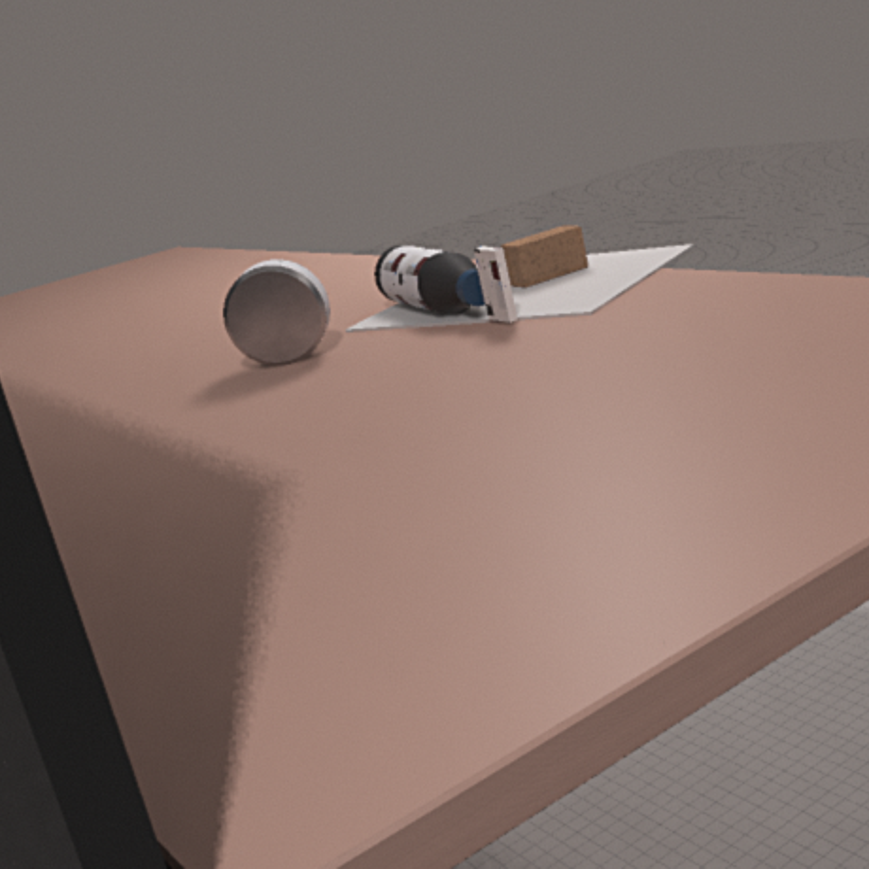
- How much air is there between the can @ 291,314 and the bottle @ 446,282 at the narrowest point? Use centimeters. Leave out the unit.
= 8
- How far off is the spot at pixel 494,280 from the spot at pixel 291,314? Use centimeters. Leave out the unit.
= 17
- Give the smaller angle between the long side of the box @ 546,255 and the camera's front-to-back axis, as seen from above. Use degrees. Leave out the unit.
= 66
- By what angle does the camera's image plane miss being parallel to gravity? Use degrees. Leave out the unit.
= 17
